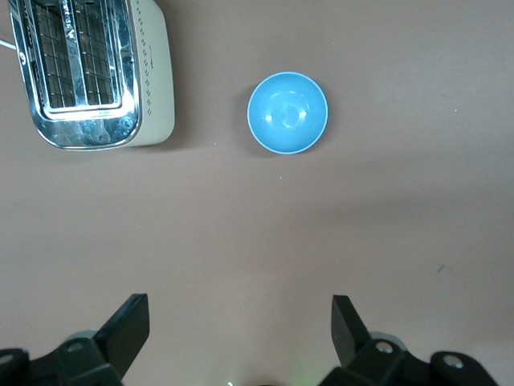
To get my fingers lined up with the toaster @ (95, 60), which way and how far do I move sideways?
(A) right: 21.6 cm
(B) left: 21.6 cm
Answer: (B) left: 21.6 cm
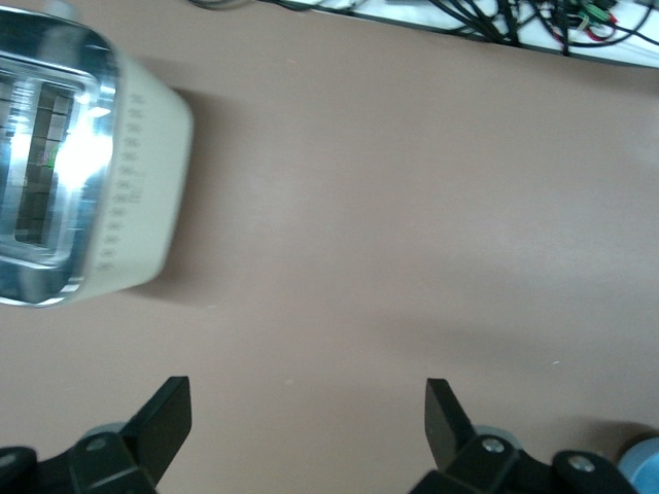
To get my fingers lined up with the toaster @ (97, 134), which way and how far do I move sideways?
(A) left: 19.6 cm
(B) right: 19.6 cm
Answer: (A) left: 19.6 cm
